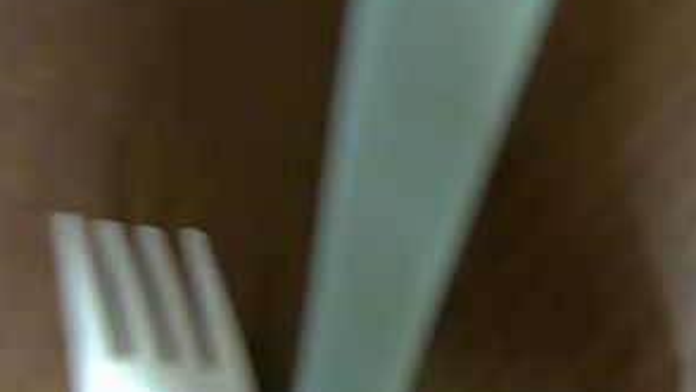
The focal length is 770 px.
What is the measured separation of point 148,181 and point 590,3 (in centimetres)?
6.4

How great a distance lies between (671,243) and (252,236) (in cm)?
5.7

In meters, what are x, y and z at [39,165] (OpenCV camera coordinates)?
(-0.042, -0.004, 0.118)

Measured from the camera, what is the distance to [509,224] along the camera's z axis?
99 millimetres

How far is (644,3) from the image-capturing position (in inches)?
3.49

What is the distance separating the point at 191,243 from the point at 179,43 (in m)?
0.027

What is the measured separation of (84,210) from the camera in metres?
0.118

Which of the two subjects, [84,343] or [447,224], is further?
[84,343]

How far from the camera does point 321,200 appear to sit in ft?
0.349

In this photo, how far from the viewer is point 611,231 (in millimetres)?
95

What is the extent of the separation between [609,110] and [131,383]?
0.079 meters

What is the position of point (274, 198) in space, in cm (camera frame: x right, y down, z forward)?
(-0.9, 0.0, 10.9)

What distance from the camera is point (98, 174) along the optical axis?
11.6 centimetres

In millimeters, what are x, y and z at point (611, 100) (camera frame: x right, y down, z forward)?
(33, -12, 92)

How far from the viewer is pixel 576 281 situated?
0.322 feet

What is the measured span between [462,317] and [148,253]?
0.045 metres

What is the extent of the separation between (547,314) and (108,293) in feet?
0.207

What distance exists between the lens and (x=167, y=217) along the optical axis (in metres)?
0.114

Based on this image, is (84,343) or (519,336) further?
(84,343)

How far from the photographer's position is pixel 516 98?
96 mm
